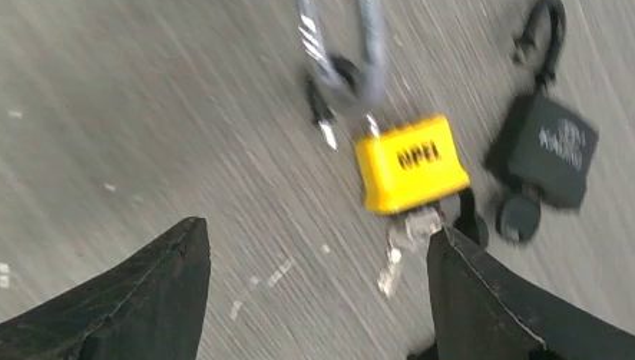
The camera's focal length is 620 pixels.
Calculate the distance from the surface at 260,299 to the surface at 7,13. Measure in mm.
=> 157 mm
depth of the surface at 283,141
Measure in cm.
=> 28.5 cm
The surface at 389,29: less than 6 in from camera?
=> No
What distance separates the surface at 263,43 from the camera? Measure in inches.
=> 10.9 in
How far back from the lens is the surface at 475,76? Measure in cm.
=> 33.0 cm
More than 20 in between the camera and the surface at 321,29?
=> No
